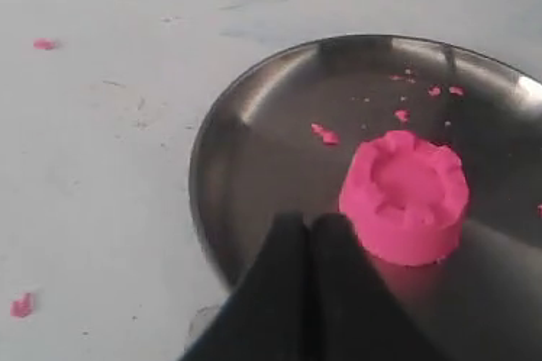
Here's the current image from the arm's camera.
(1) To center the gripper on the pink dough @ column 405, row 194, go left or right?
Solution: right
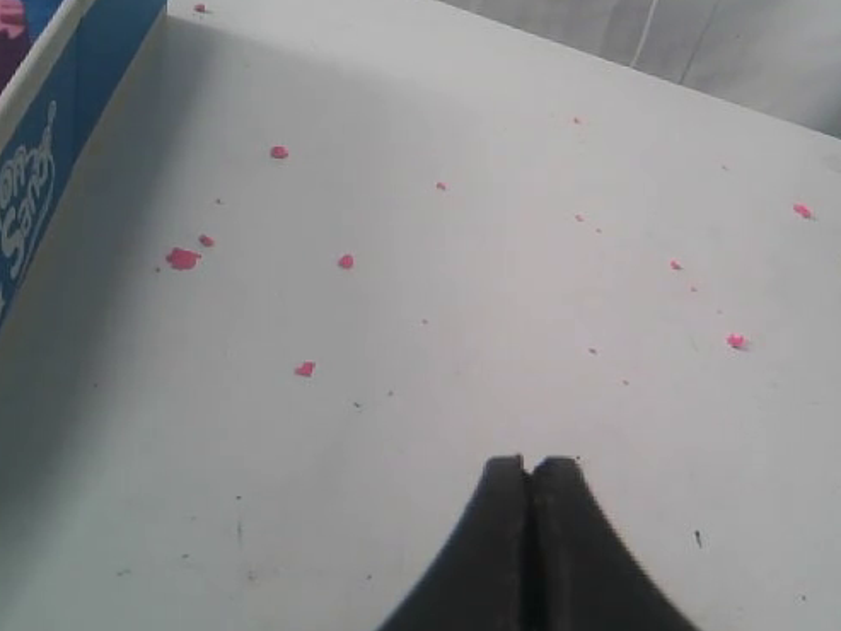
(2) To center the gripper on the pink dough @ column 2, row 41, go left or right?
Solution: left
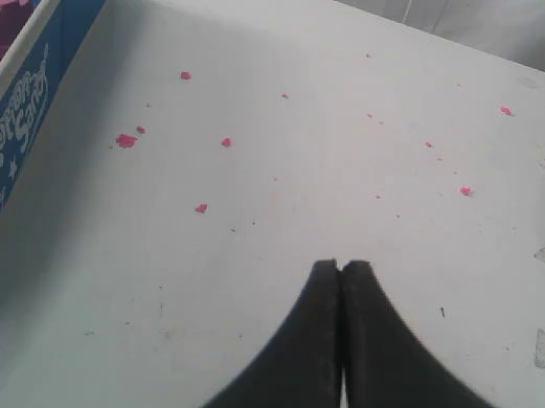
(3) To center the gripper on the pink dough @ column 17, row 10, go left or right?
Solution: left
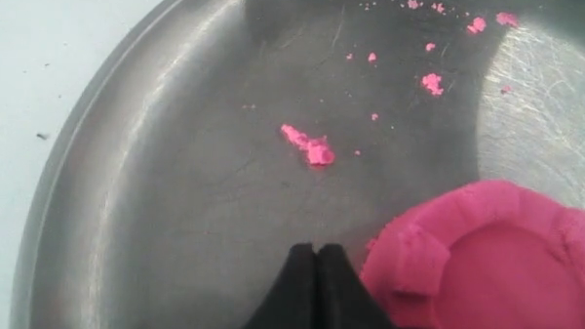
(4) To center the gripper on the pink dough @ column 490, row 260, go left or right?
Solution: right
